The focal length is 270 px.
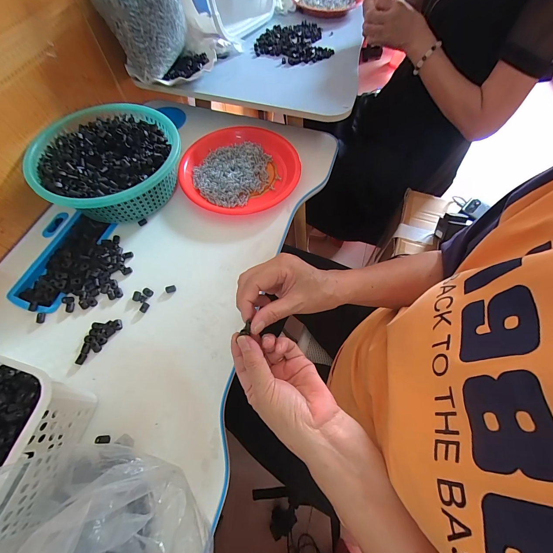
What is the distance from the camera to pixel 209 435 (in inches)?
13.88

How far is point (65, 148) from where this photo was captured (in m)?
0.478

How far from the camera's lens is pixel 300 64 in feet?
2.112

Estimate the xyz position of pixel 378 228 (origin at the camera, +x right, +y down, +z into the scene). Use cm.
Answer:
(36.9, -17.3, 97.9)

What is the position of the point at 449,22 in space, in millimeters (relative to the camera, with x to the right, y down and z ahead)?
(366, -537, 573)

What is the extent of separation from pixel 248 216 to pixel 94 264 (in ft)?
0.881

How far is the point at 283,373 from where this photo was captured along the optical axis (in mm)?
290

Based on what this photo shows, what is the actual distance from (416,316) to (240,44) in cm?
77.5

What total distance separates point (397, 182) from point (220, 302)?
0.677 meters

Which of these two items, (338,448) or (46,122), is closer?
(338,448)

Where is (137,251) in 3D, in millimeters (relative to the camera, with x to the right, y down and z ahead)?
(-243, -44, 479)

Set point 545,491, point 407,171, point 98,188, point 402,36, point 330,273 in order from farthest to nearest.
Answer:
point 407,171 → point 402,36 → point 98,188 → point 330,273 → point 545,491

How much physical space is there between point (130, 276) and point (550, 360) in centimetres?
50.1

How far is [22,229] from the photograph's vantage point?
511 millimetres

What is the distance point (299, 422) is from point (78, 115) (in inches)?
26.00

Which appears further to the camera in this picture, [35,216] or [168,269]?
[35,216]

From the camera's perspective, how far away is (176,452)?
0.343 metres

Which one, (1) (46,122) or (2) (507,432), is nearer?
(2) (507,432)

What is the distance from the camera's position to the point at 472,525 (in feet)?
0.526

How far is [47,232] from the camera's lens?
0.517m

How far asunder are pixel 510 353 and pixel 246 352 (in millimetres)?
201

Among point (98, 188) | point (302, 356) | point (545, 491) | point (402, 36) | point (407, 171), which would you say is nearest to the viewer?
point (545, 491)

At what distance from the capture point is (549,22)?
46.9cm
